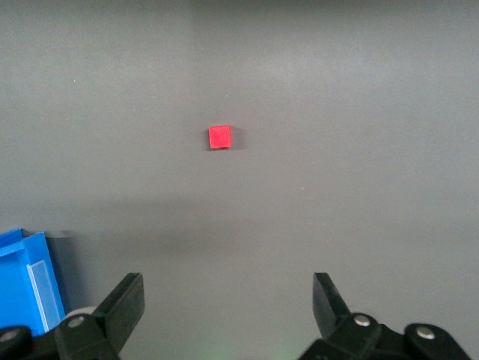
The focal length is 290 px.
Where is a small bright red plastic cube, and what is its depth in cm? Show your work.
Location: (220, 134)
Edge pixels: (219, 126), (221, 148)
Span in pixels = sqrt((221 - 219)**2 + (148 - 126)**2) = 22 px
Physical span ~ 3.9 cm
Distance = focal length * physical span / span in pixels = 290 * 3.9 / 22 = 51.4 cm
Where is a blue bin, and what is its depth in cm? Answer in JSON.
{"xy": [31, 300], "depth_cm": 54.0}
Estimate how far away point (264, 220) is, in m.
0.566
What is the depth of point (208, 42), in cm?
49.6
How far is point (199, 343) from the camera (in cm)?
62.7
